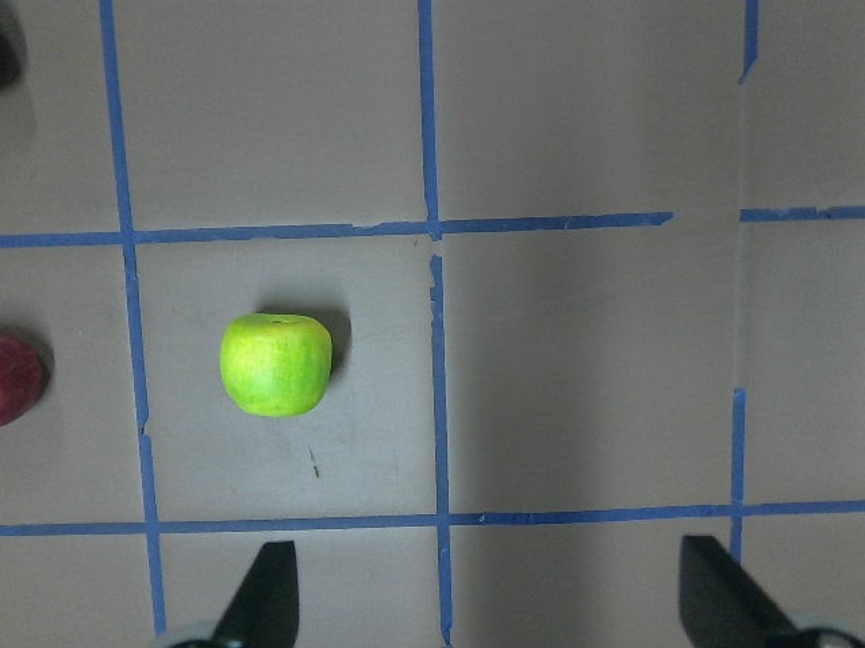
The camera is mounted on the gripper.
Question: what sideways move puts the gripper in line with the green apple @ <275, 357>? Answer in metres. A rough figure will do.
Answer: 0.12 metres to the left

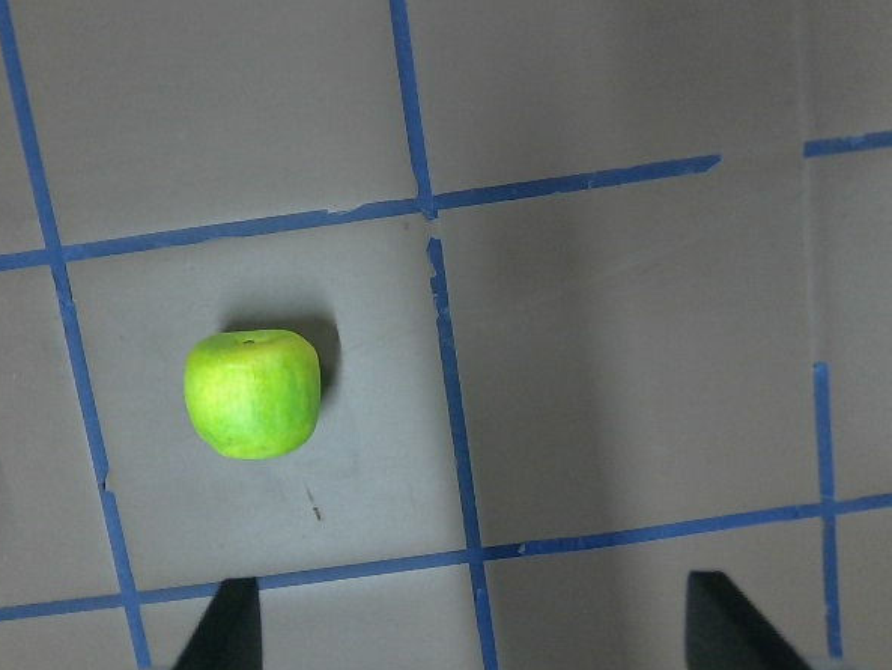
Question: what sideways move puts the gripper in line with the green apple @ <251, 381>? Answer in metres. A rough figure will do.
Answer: 0.10 metres to the left

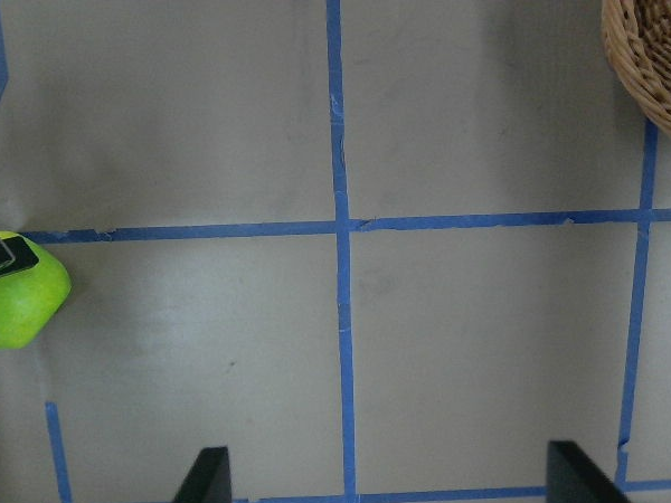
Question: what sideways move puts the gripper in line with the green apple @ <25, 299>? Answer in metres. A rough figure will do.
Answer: 0.23 metres to the left

